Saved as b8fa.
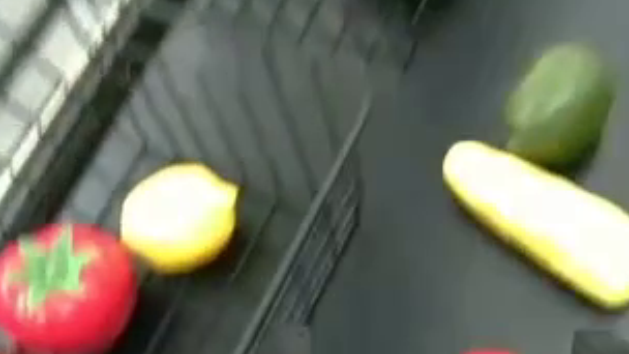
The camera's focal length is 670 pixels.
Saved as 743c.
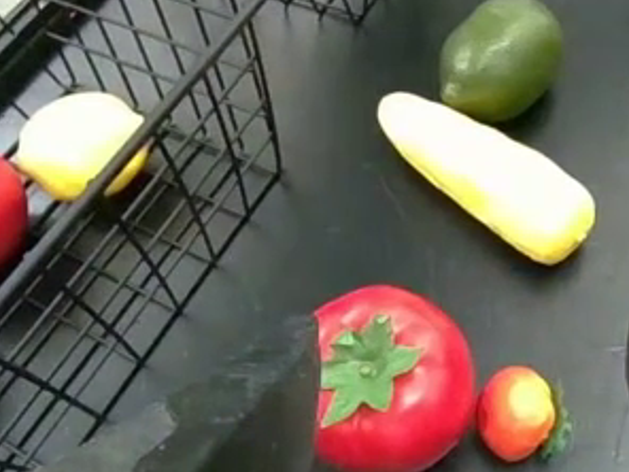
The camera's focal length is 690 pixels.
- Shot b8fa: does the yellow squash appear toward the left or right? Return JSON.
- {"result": "right"}
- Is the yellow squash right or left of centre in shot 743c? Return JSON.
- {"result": "right"}
